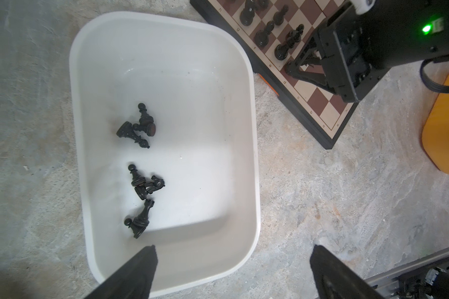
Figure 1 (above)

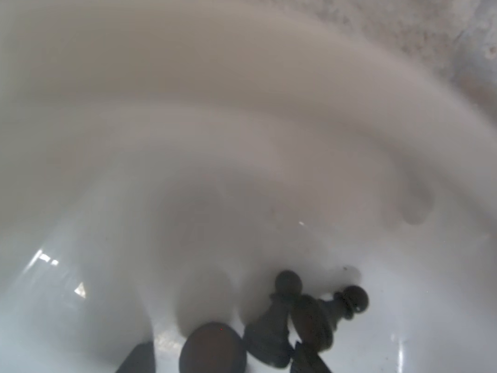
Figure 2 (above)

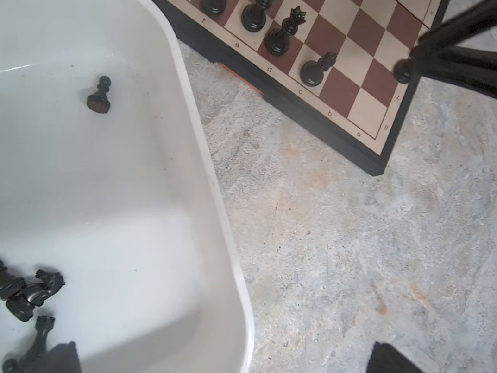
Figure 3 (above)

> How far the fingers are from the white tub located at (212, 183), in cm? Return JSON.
{"result_cm": 9.9}
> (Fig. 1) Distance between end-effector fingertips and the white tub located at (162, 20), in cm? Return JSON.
{"result_cm": 19.7}
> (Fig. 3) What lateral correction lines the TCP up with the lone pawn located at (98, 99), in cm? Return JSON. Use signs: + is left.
{"left_cm": 8.6}
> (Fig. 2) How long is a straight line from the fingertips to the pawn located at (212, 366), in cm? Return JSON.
{"result_cm": 0.3}
